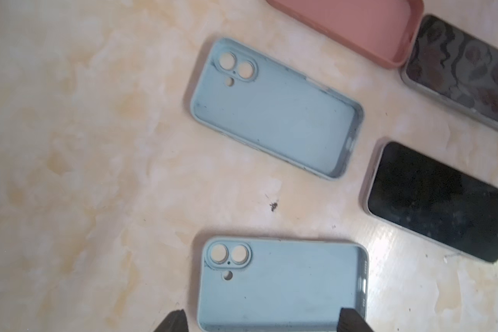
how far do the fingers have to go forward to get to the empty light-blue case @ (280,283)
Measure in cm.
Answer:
About 10.7 centimetres.
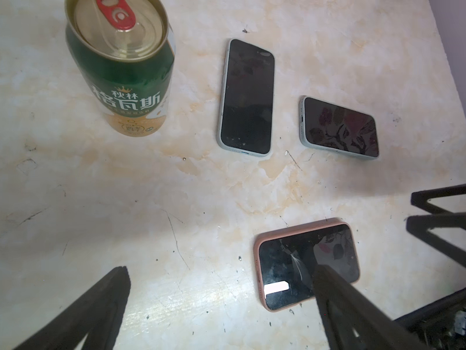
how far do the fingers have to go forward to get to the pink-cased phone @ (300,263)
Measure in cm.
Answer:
About 10.3 centimetres.
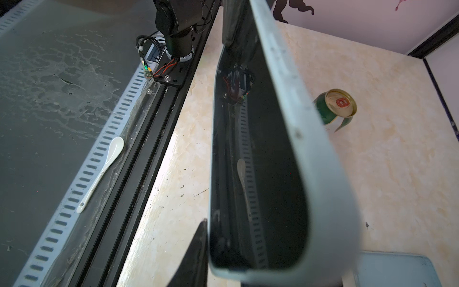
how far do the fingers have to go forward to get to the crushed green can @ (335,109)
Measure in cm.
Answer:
About 18.9 centimetres.
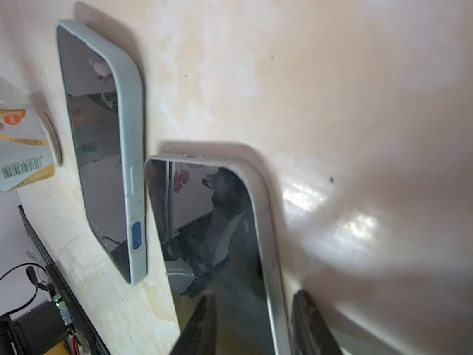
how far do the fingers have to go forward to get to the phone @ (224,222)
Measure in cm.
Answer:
About 2.1 centimetres.
